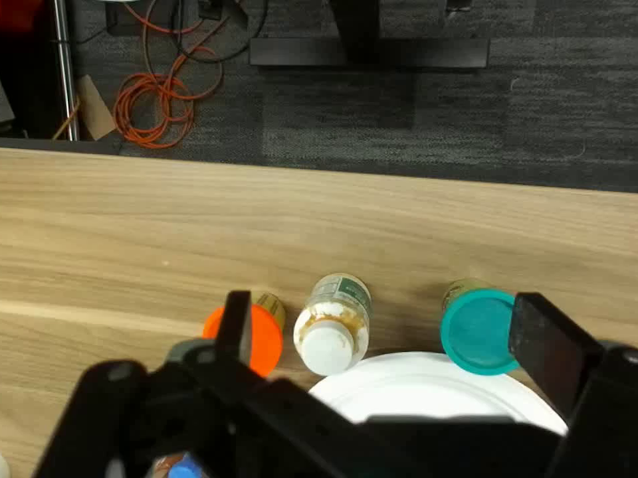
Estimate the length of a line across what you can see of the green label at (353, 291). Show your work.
True size ≈ 2.4 cm
Endpoints: (340, 281), (370, 304)
Apparent size = √((370 − 340)² + (304 − 281)²) = 38 px
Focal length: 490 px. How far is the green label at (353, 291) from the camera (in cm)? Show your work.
Distance from the camera = focal length × true size ÷ apparent size = 490 × 2.4 ÷ 38 = 30.9 cm
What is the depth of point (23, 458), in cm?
41.5
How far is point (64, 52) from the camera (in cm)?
137.3
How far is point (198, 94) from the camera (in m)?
1.42
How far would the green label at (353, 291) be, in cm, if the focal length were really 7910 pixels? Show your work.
Distance from the camera = focal length × true size ÷ apparent size = 7910 × 2.4 ÷ 38 = 499.6 cm
